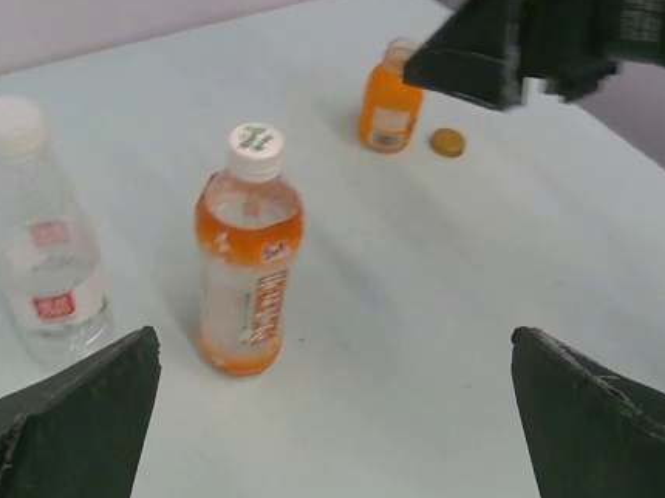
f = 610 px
From the fingertips, how far forward (along the gripper axis) is the tall orange-drink bottle at <248, 211>? Round it.
The approach-axis offset between the TCP and the tall orange-drink bottle at <248, 211> is 6 in.
From the fingertips, how far forward (along the gripper axis) is the white cap at <254, 141>? Round it.
The approach-axis offset between the TCP and the white cap at <254, 141> is 7 in.
Please report the left/right offset of the tall orange-drink bottle at <248, 211> from the gripper. Round it.
The lateral move that lines the hand up with the tall orange-drink bottle at <248, 211> is 2 in to the left.
Gripper aimed at the white cap at <254, 141>, within 2 in? Answer yes or no.
No
